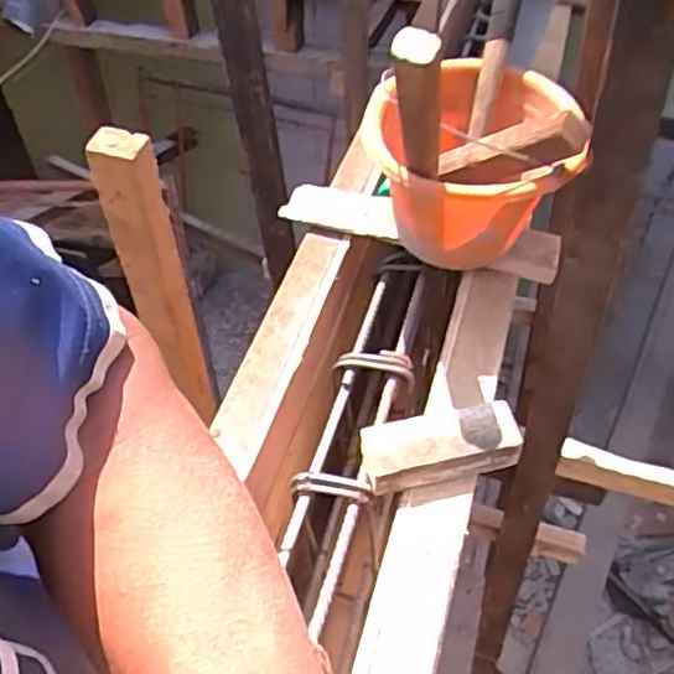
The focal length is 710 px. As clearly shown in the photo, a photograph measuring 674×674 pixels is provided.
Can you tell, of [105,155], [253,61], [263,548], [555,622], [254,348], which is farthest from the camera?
[555,622]

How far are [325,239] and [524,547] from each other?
722 mm

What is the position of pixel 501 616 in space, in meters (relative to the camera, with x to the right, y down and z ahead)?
(0.341, 0.580, 1.473)

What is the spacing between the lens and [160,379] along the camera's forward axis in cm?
27.3

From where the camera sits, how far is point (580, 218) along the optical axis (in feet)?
2.379

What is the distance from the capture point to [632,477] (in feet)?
3.583

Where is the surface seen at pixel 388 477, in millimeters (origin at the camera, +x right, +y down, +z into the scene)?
(49, 134, 678)

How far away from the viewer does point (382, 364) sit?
32.69 inches

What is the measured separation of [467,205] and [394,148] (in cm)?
14.2

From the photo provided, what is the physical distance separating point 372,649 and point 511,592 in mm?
895

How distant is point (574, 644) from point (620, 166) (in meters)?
1.594

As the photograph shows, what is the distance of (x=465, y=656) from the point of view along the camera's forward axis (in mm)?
931

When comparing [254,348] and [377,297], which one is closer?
[254,348]

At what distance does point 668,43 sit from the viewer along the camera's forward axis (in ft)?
1.921

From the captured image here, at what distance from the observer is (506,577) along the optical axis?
52.92 inches

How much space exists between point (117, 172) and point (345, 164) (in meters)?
0.326

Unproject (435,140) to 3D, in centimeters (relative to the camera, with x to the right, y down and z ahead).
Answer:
(9.3, -18.5, 66.9)

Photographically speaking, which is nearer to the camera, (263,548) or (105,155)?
(263,548)

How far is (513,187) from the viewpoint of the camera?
70.8 cm

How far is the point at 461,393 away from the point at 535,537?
63.3cm

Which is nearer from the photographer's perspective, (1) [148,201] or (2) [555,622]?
(1) [148,201]

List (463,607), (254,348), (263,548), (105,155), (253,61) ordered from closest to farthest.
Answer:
1. (263,548)
2. (254,348)
3. (105,155)
4. (463,607)
5. (253,61)

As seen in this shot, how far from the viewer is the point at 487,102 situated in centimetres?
84.4
